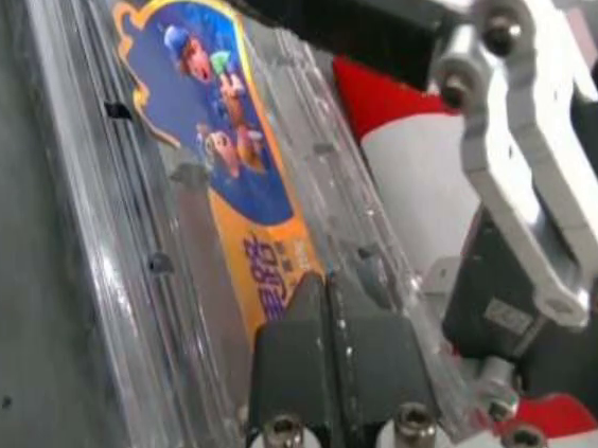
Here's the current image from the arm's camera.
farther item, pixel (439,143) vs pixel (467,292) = Pixel (439,143).
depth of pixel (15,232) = 12.6cm.
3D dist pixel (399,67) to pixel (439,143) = 24.2cm.
